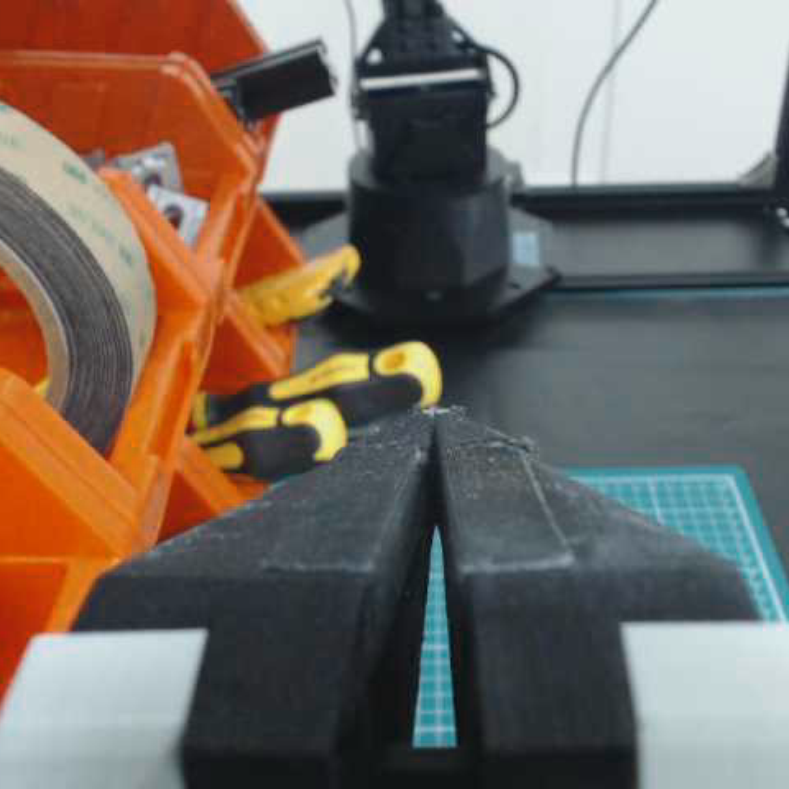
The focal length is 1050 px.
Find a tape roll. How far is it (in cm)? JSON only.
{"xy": [25, 198], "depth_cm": 22.0}
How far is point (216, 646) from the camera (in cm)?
6.8
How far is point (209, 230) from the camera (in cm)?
33.6
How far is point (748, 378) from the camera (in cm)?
68.2
